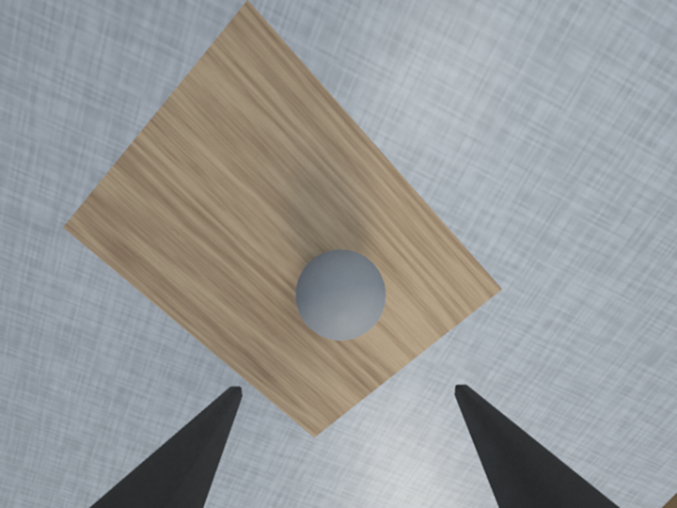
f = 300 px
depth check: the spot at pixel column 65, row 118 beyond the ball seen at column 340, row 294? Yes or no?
Yes

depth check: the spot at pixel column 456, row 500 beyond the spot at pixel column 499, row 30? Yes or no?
Yes

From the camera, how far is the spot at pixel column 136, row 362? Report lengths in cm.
Approx. 28.3 cm

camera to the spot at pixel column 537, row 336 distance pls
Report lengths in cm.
Approx. 27.3 cm

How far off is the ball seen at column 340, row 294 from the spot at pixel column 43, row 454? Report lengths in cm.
Approx. 37.0 cm

